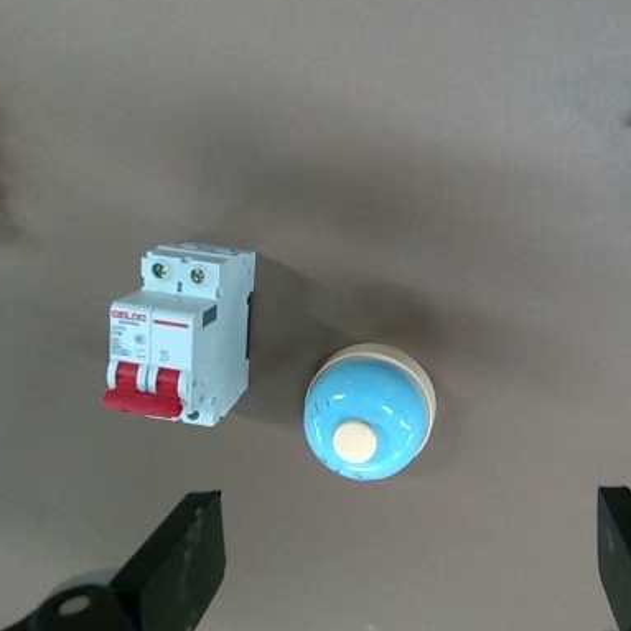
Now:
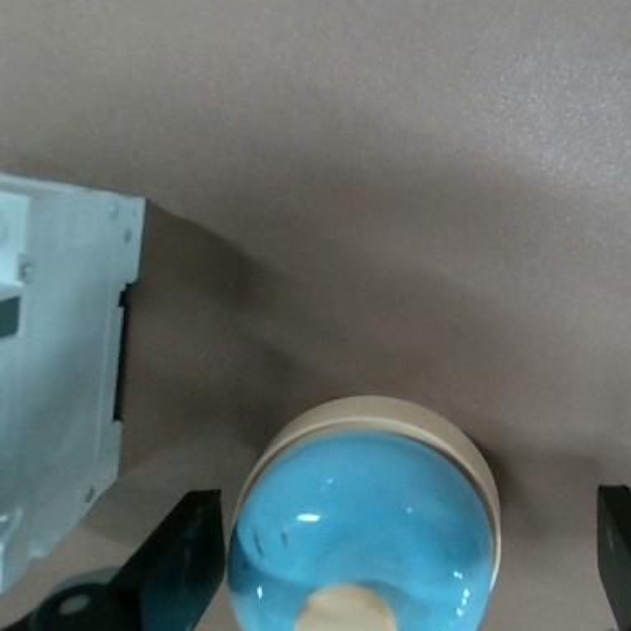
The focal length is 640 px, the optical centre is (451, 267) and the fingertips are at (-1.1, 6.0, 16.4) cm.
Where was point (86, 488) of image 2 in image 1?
[236, 389]
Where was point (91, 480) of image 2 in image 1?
[238, 386]
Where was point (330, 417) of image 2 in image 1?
[351, 352]
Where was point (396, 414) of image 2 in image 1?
[383, 352]
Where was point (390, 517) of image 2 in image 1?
[377, 398]
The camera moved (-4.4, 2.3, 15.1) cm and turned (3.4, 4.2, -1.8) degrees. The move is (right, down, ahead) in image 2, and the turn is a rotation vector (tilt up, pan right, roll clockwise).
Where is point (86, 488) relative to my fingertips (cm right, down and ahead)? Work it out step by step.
In image 1: (236, 389)
Lens distortion: small
Without the rotation = (236, 389) rotated by (-3.4, -4.2, 1.8) degrees = (175, 425)
Parallax in x = 175 − 86 = 89 px
Pixels from centre = 175 − 451 = -276 px
Depth = (focal length × move right − pixels from centre × move ahead) / parallax = (640 × (-4.4) − (-276) × 15.1) / 89 = (-2816 − (-4167.6)) / 89 = 1351.6 / 89 = 15.2 cm
Right of the camera = (x − centre x) × depth / focal length = (86 − 451) × 15.2 / 640 = -8.7 cm
Down from the camera = (y − centre y) × depth / focal length = (488 − 267) × 15.2 / 640 = 5.2 cm
Offset = (right, down, depth) − fingertips = (-8.7, 5.2, 15.2) − (-1.1, 6.0, 16.4) = (-7.6, -0.8, -1.2) cm
If I closed now, would that point be between the fingertips? no
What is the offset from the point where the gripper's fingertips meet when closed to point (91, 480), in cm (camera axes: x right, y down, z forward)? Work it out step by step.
In image 1: (238, 386)
Lens distortion: small
Without the rotation = (238, 386) rotated by (-3.4, -4.2, 1.8) degrees = (177, 422)
Parallax in x = 177 − 91 = 86 px
Pixels from centre = 177 − 451 = -274 px
Depth = (focal length × move right − pixels from centre × move ahead) / parallax = (640 × (-4.4) − (-274) × 15.1) / 86 = (-2816 − (-4137.4)) / 86 = 1321.4 / 86 = 15.4 cm
Right of the camera = (x − centre x) × depth / focal length = (91 − 451) × 15.4 / 640 = -8.7 cm
Down from the camera = (y − centre y) × depth / focal length = (480 − 267) × 15.4 / 640 = 5.1 cm
Offset = (right, down, depth) − fingertips = (-8.7, 5.1, 15.4) − (-1.1, 6.0, 16.4) = (-7.6, -0.9, -1.0) cm
If I closed now, would that point be between the fingertips? no
